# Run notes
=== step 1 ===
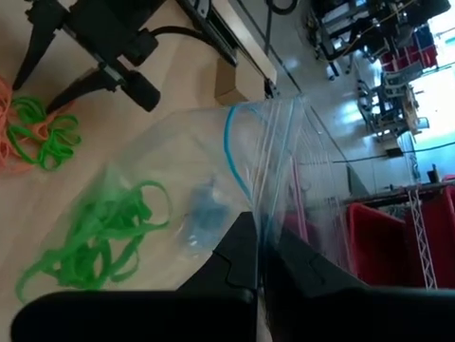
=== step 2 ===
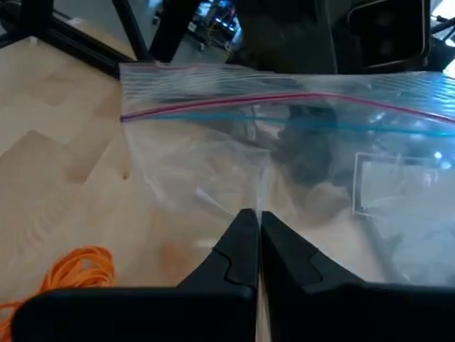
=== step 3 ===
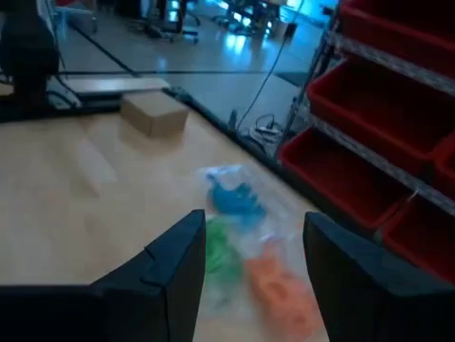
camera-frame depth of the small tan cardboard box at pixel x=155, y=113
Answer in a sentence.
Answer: The camera is separated from the small tan cardboard box at pixel x=155, y=113 by 0.64 metres.
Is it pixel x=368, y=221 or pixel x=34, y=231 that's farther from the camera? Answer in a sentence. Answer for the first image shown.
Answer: When pixel x=368, y=221 and pixel x=34, y=231 are compared by camera distance, the farther is pixel x=368, y=221.
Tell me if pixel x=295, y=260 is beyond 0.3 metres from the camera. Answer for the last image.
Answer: yes
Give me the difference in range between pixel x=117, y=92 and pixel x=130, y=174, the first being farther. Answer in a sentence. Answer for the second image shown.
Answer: Pixel x=117, y=92 is more remote from the camera than pixel x=130, y=174 by 0.13 metres.
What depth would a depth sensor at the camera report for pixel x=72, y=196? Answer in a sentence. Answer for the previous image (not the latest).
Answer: The range from the camera to pixel x=72, y=196 is 0.33 metres.
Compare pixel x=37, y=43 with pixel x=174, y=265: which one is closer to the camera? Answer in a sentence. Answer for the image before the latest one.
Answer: In the comparison between pixel x=37, y=43 and pixel x=174, y=265, the closer to the camera is pixel x=174, y=265.
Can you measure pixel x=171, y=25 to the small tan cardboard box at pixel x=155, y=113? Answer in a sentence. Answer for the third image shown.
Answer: The distance from pixel x=171, y=25 to the small tan cardboard box at pixel x=155, y=113 is 4.52 metres.
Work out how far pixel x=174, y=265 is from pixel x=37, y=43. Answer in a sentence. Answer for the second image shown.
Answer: Measured in 3D, the distance from pixel x=174, y=265 to pixel x=37, y=43 is 0.45 metres.
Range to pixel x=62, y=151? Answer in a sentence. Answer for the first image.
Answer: From the lens, pixel x=62, y=151 is about 0.33 metres away.
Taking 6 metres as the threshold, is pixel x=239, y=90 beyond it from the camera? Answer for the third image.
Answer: no
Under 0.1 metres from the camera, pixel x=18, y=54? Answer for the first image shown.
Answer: no
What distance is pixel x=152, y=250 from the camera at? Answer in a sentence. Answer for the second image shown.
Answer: The distance between the camera and pixel x=152, y=250 comes out to 0.33 metres.
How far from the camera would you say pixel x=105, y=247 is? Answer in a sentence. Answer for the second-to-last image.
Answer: Looking through the camera, pixel x=105, y=247 is about 0.31 metres away.
